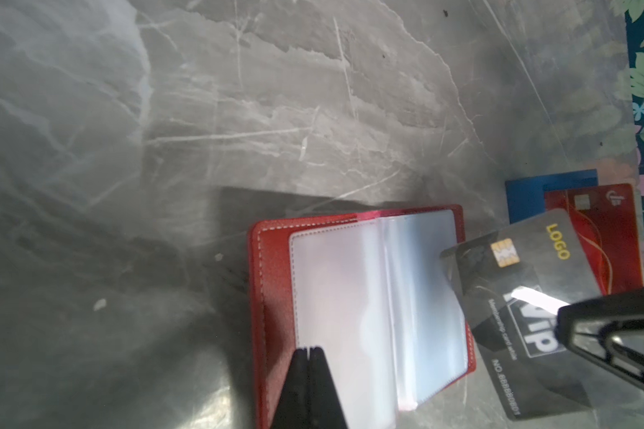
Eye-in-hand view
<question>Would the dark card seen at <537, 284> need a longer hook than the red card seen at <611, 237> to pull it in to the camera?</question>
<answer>no</answer>
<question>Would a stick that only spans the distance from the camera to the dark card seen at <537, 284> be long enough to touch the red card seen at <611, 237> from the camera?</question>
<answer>no</answer>
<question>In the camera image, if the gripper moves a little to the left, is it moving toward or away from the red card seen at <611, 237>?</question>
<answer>away from</answer>
